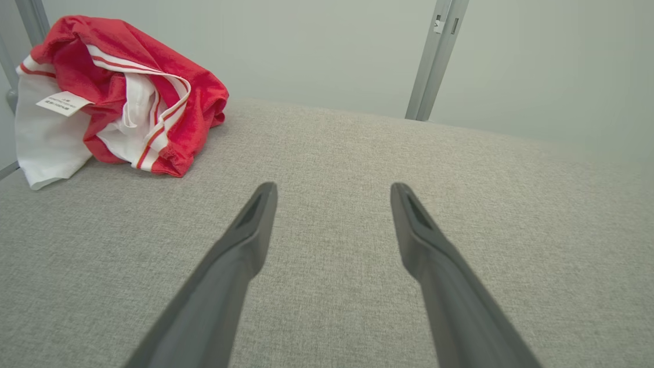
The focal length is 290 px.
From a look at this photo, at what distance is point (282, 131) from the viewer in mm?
361

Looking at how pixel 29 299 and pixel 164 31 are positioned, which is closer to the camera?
pixel 29 299

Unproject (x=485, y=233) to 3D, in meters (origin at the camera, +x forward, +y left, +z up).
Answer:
(0.249, -0.139, -0.043)

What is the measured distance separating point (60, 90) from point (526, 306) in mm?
406

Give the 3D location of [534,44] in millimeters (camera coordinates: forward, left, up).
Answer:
(662, -503, 337)

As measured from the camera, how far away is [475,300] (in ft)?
0.21

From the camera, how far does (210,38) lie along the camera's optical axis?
0.69 meters

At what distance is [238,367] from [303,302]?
0.169 feet

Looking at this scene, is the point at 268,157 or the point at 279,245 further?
the point at 268,157

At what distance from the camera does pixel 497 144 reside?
1.336 feet

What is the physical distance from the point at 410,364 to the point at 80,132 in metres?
0.34

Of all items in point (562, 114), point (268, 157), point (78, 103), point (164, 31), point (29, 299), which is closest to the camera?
point (29, 299)

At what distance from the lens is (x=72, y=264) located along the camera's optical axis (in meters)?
0.19

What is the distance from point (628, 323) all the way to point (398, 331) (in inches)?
6.83

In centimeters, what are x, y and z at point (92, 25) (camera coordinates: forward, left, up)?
(22.2, 19.6, 13.3)

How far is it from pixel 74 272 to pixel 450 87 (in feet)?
2.65

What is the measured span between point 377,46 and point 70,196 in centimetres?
66.3

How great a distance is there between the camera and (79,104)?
221mm

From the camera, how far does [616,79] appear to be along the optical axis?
0.69 meters

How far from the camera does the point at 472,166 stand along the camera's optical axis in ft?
1.11

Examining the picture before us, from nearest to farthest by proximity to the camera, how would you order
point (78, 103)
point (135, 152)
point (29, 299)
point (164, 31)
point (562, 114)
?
point (29, 299)
point (78, 103)
point (135, 152)
point (164, 31)
point (562, 114)

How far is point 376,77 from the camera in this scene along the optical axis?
28.60 inches

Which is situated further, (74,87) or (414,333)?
(74,87)
